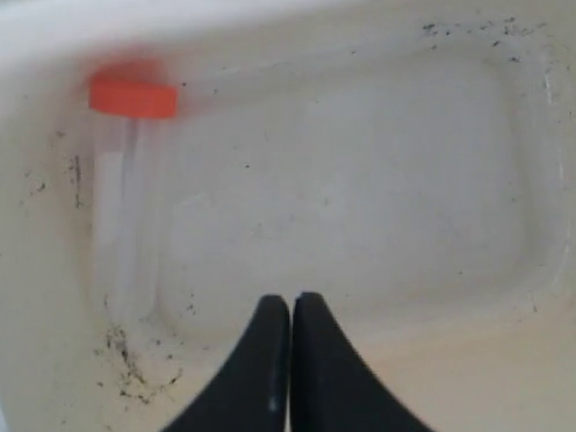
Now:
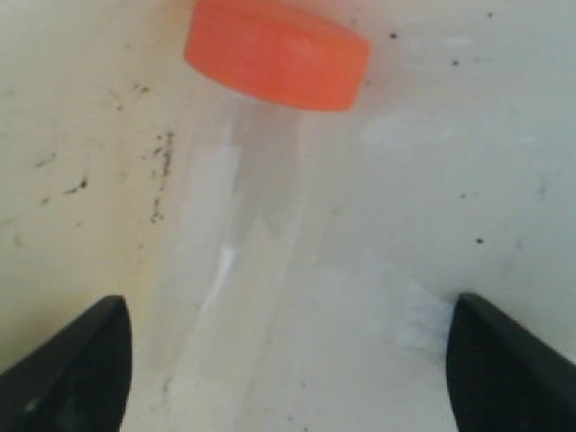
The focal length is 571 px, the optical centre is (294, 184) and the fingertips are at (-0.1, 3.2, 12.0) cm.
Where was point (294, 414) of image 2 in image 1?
[183, 287]
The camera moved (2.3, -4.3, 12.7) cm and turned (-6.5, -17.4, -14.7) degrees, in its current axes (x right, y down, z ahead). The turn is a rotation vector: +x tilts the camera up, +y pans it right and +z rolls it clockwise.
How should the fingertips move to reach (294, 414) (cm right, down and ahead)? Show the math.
Same point in image 1: (183, 287)
Lens distortion: small
Corrected for the turn = (183, 287) rotated by (6.5, 17.4, 14.7) degrees = (343, 212)
Parallax in y = 212 − 414 = -202 px
Pixels from centre = 212 − 184 = 28 px
Depth = (focal length × move down − pixels from centre × move ahead) ÷ parallax = (571 × (-4.3) − 28 × 12.7) ÷ (-202) = (-2455.3 − 355.6) ÷ (-202) = -2810.9 ÷ (-202) = 13.9 cm
Right of the camera = (x − centre x) × depth ÷ focal length = (294 − 294) × 13.9 ÷ 571 = 0.0 cm
Down from the camera = (y − centre y) × depth ÷ focal length = (414 − 184) × 13.9 ÷ 571 = 5.6 cm
Offset = (right, down, depth) − fingertips = (0.0, 5.6, 13.9) − (-0.1, 3.2, 12.0) = (0.1, 2.4, 1.9) cm
Between the fingers? no
